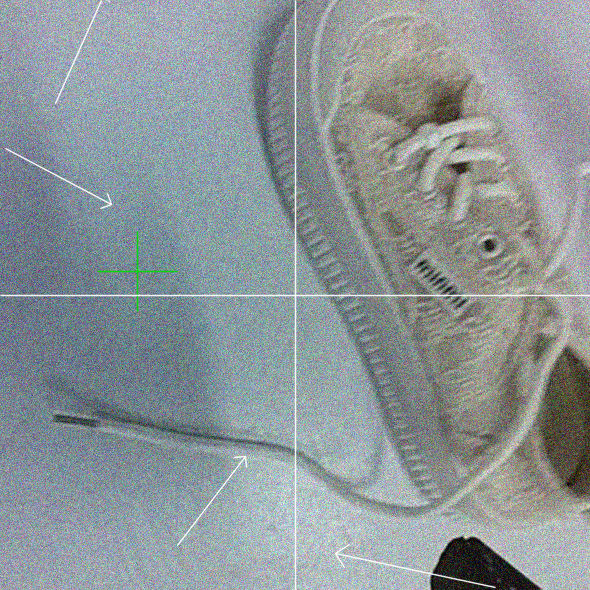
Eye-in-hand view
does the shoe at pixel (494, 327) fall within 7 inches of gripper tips Yes.
